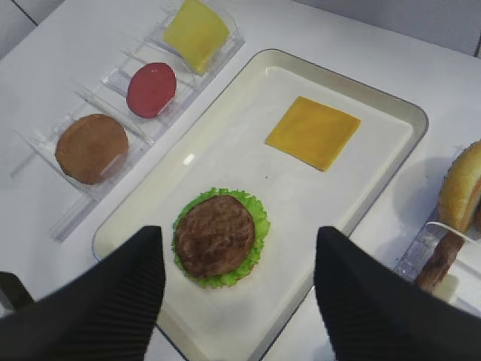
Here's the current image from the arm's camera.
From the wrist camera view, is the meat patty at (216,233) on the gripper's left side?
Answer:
yes
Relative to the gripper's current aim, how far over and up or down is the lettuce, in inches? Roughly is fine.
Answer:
1 inch left; 7 inches down
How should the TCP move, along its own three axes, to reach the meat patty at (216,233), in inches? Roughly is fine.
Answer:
1 inch left, 6 inches down, 9 inches forward
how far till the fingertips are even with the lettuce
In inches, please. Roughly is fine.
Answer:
around 8 inches
